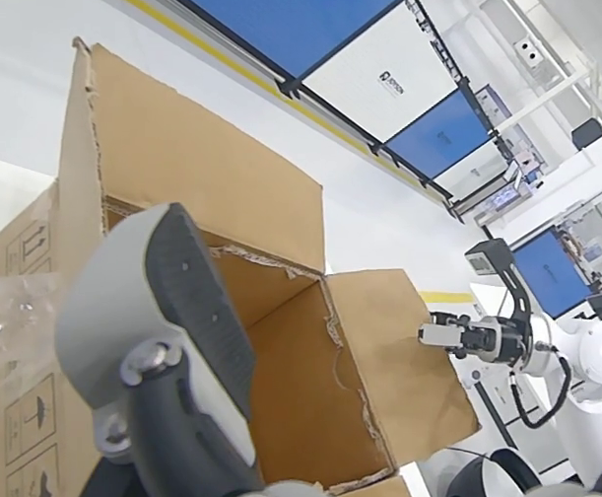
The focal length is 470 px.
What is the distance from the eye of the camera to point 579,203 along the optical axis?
22.310 ft

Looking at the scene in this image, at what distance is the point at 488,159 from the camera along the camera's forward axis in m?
5.848

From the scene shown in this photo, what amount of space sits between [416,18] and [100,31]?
2.093m

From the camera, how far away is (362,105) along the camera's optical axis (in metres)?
3.880

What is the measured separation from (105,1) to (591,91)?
28.267 feet

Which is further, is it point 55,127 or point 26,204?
point 55,127

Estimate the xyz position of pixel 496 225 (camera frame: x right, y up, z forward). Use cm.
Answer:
(325.9, 37.5, 751.5)

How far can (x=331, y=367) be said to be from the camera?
1.663ft

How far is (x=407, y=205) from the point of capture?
4.600m

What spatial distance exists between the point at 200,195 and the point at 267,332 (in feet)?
0.647

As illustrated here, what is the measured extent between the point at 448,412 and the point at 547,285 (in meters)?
7.689

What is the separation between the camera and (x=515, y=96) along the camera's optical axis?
8131 mm

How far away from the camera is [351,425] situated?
0.480 metres

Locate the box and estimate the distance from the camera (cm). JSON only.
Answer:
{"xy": [292, 366], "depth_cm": 53.9}

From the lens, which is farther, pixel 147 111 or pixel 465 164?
pixel 465 164

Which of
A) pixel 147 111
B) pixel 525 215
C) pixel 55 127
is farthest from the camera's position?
pixel 525 215

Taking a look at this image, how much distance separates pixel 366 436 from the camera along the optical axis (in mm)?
467

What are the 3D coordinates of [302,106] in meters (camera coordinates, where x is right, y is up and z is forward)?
(0.010, 1.061, 3.573)
